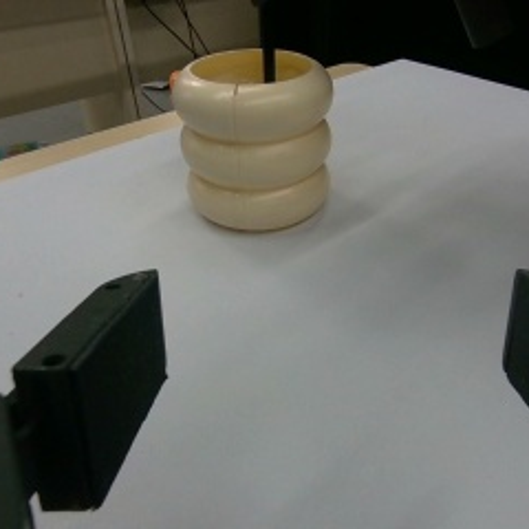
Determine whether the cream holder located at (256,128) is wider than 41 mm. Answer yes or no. yes
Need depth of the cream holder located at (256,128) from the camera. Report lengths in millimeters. roughly 274 mm
